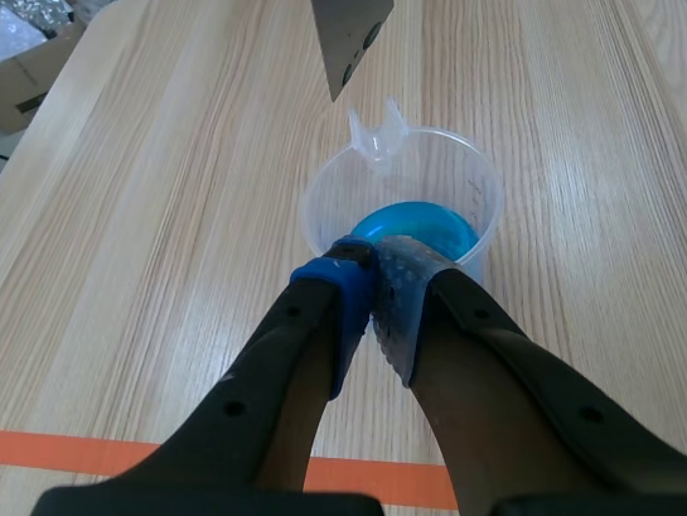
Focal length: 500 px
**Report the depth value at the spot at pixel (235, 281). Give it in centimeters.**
32.1 cm.

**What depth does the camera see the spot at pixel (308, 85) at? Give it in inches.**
16.4 in.

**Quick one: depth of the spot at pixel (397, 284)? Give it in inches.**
4.5 in.

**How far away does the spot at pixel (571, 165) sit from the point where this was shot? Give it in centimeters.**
31.5 cm.

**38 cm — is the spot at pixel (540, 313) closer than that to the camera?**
Yes.

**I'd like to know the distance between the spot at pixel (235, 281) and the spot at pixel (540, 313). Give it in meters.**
0.184 m.

